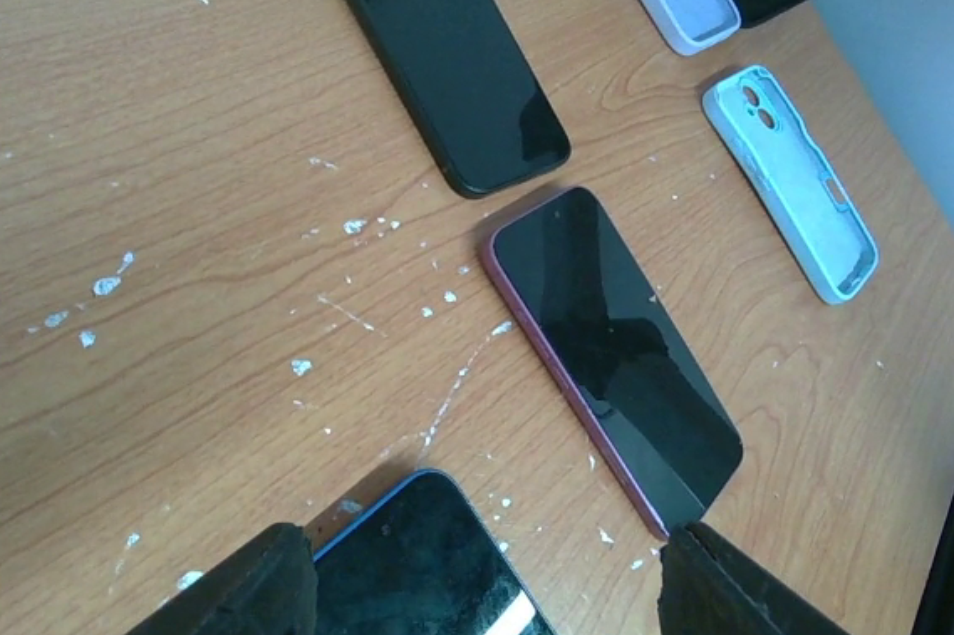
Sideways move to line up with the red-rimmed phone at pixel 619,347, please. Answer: I need to move sideways to line up with the red-rimmed phone at pixel 619,347, and the move is 5.5 cm right.
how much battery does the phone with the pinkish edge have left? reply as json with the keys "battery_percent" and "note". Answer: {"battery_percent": null, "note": "can't tell from the photo, the screen is dark"}
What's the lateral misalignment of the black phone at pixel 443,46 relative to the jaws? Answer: I need to move sideways to line up with the black phone at pixel 443,46, and the move is 1.9 cm left.
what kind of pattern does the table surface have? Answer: brown wood grain
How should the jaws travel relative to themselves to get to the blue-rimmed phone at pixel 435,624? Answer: Along the gripper's own axes, the blue-rimmed phone at pixel 435,624 is offset from the fingertips by 1.5 cm left, 9.2 cm down and 6.8 cm forward.
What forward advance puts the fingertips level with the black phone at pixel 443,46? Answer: The black phone at pixel 443,46 lies ahead of the gripper tips, along the gripper axis, by 22.8 cm.
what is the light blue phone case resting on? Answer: the light blue phone case is resting on the wooden table.
